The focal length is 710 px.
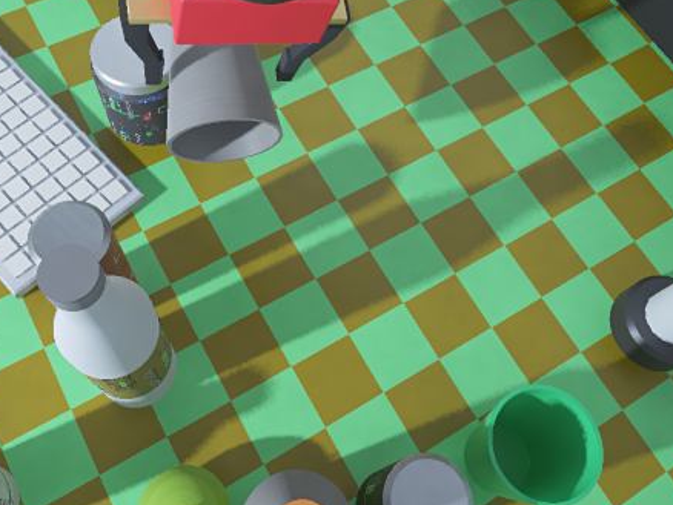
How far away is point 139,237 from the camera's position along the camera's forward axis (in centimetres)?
60.2

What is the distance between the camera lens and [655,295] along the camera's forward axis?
58.3cm

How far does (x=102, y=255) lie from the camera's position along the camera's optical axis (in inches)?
18.05

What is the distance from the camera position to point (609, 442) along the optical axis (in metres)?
0.584

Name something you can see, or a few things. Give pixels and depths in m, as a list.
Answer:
- cup (537,448): 0.557 m

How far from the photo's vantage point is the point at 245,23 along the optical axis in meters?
0.366

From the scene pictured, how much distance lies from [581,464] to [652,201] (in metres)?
0.285

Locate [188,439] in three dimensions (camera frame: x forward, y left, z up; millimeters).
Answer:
(551, 113, -141)

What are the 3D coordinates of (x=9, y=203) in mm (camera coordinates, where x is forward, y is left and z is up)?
(585, 271, 41)

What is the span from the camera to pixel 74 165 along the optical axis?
604 millimetres

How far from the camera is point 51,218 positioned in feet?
1.509

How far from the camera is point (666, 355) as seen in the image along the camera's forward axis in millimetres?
577

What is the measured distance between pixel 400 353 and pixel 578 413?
15.0 cm
